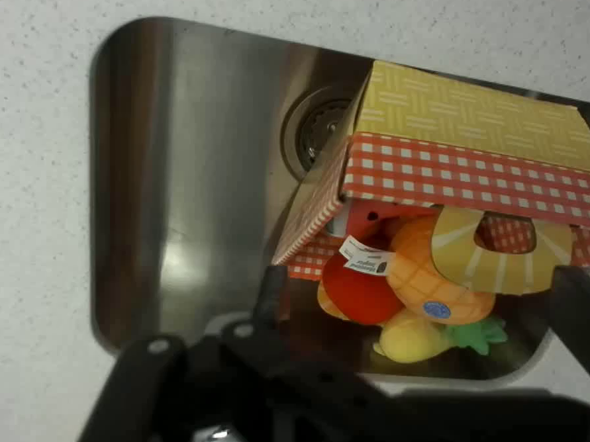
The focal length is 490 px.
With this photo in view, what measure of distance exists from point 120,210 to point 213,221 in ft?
0.210

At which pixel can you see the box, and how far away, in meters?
(474, 116), 0.283 meters

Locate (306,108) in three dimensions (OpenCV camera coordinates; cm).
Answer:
(0.8, -7.3, 31.6)

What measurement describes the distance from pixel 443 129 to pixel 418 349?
251mm

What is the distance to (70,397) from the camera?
41.1cm

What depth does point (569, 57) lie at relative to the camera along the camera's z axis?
0.974 feet

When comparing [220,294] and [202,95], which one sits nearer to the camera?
[202,95]

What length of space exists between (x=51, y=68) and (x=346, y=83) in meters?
0.171

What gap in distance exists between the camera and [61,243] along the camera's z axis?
33.9 centimetres

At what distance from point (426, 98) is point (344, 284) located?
0.211m

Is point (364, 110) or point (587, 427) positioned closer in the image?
point (587, 427)

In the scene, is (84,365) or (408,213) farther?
(84,365)

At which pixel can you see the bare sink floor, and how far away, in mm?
[216, 165], 334 mm

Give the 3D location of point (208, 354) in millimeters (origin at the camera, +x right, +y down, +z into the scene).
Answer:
(-20, 31, 115)

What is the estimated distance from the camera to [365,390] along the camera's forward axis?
0.288 ft

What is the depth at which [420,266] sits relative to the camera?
1.178ft

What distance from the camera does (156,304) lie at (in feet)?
1.323

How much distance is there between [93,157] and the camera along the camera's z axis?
311 mm

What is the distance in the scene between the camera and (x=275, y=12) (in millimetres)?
275
